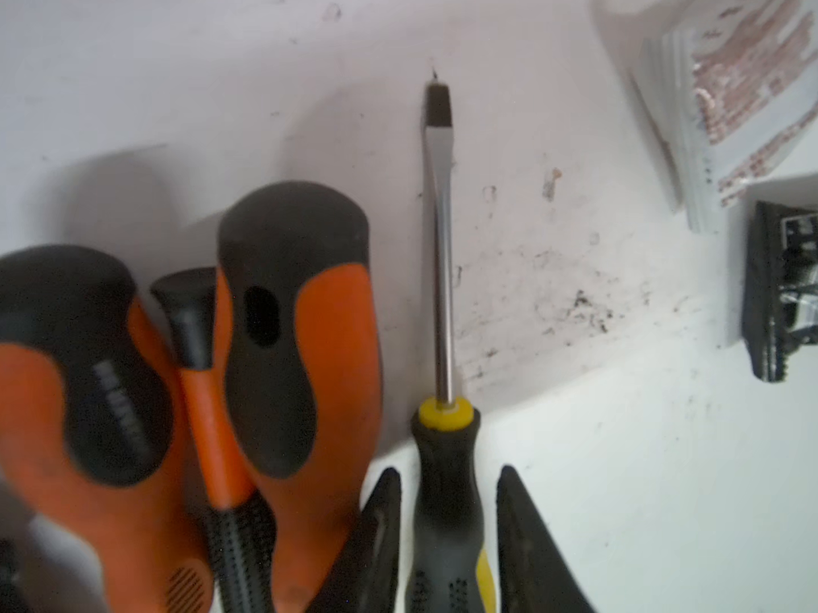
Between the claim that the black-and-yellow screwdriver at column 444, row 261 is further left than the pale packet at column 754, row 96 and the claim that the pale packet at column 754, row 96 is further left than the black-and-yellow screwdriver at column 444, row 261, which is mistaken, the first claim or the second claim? the second claim
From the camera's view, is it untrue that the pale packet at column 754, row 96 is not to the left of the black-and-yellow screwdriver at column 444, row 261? no
